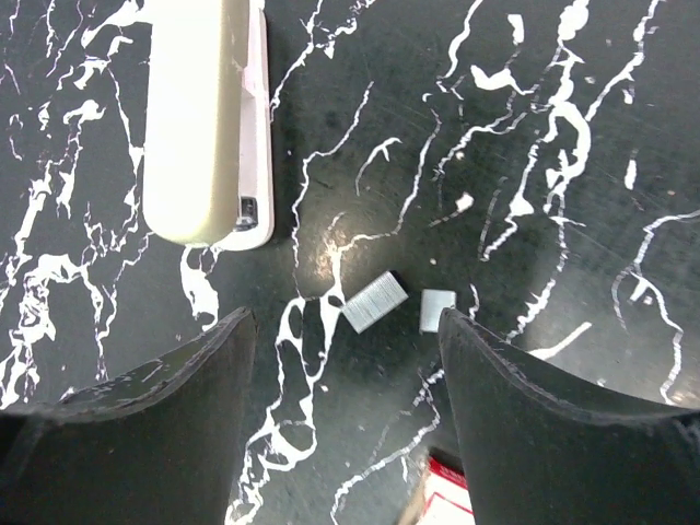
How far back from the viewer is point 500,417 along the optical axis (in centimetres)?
8.9

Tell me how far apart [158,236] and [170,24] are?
9.1cm

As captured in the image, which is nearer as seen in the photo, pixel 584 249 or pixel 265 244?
pixel 584 249

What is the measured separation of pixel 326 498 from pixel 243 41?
0.188 meters

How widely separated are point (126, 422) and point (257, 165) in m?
0.132

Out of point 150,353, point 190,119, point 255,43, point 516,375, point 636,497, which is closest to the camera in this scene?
point 636,497

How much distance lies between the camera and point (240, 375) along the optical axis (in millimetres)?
124

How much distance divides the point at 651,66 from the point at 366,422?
17.3 centimetres

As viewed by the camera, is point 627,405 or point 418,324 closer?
point 627,405

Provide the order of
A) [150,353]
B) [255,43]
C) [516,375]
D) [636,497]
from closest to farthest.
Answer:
1. [636,497]
2. [516,375]
3. [255,43]
4. [150,353]

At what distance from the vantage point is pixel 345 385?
0.595 ft

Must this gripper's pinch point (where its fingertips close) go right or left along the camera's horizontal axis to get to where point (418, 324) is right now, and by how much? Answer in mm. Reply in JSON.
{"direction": "right", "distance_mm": 28}

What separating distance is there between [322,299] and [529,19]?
135 millimetres

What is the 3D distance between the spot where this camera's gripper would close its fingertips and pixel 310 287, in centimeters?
3.9

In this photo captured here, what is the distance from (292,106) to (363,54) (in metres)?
0.036

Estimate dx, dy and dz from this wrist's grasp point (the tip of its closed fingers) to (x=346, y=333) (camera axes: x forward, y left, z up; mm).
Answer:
(31, 2, -8)

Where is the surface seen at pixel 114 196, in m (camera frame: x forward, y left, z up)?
(0.202, 0.114, 0.034)

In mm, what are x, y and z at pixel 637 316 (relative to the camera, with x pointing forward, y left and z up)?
(156, -104, -18)

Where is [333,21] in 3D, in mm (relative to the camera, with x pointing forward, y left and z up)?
(176, 9, 102)

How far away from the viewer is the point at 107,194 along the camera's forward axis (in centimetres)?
20.3

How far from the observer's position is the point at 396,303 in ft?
0.551

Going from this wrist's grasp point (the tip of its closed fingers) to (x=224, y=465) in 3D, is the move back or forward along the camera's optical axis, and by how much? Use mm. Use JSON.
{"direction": "back", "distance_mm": 41}

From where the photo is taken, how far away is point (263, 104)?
17.6 centimetres

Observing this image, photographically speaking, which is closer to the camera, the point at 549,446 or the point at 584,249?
the point at 549,446

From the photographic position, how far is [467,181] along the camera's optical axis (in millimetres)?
167

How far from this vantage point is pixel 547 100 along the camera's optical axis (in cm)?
15.9

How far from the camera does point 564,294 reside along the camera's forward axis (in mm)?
161
